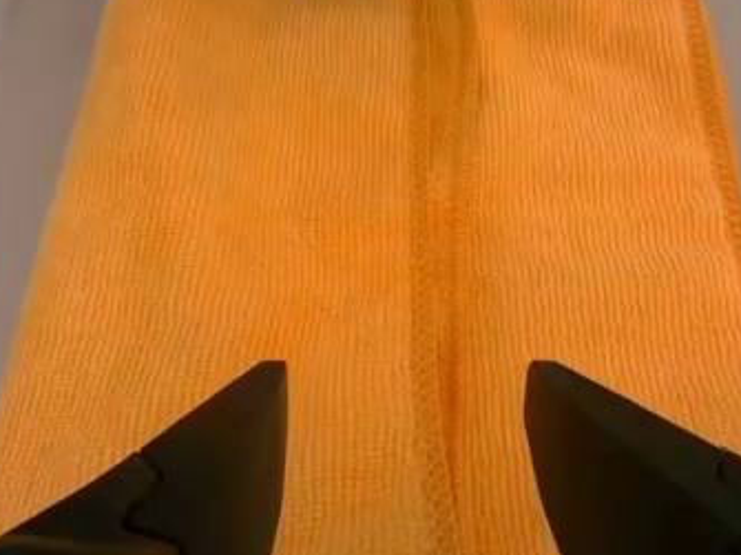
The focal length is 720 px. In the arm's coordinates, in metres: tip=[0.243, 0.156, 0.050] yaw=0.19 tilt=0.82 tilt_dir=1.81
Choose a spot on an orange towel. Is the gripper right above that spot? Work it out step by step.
Orange towel: pixel (397, 193)
Going straight down, the gripper lands at: (410, 464)
Gap right in the image ~ -0.001 m
Gap up in the image ~ 0.074 m
Image right, in the arm's axes = (cos(yaw), sin(yaw)) = (cos(0.19), sin(0.19)) = (0.982, 0.189)
Image up, in the arm's axes = (-sin(yaw), cos(yaw)) = (-0.189, 0.982)
Move = gap right * image right + gap up * image up = -0.001 * (0.982, 0.189) + 0.074 * (-0.189, 0.982) = (-0.015, 0.072) m
New position = tip + move = (0.243, 0.156) + (-0.015, 0.072) = (0.228, 0.228) m
Distance to move = sqrt((-0.015)**2 + 0.072**2) = 0.074 m
Lined up (within 0.02 m)? 0.074 >= 0.02, so no
